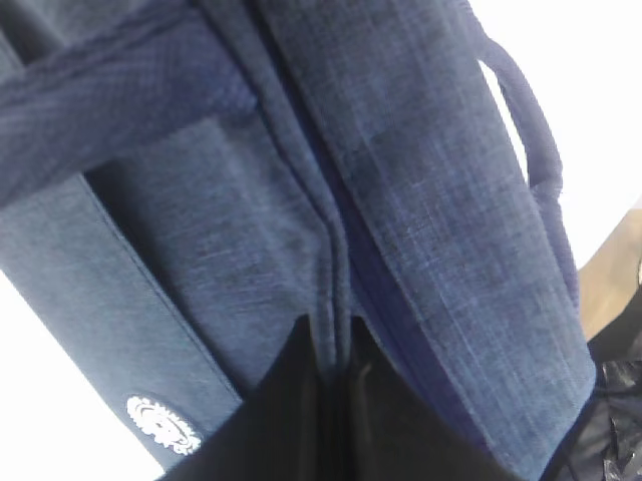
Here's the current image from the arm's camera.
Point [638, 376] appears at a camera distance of 529mm.
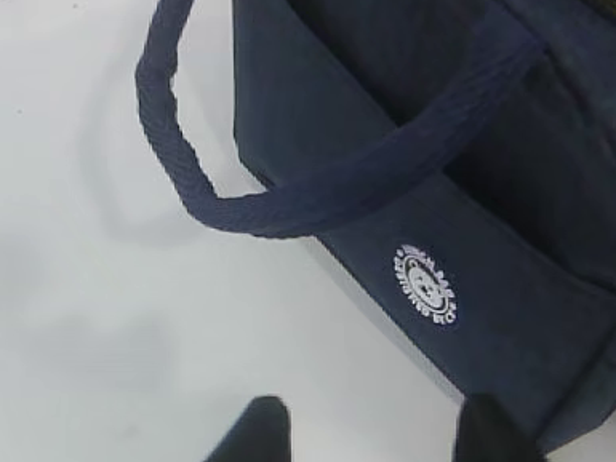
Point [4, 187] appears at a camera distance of 411mm.
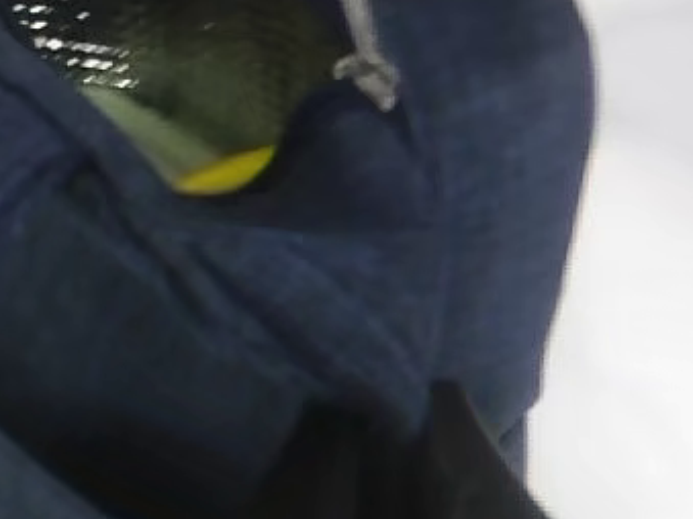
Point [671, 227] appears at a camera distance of 351mm.
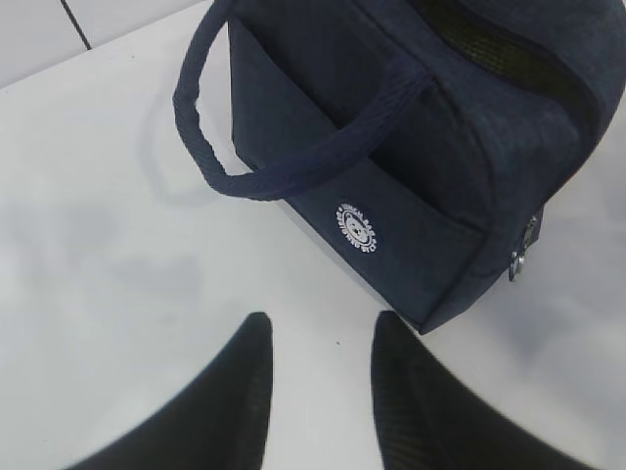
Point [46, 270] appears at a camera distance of 348mm.
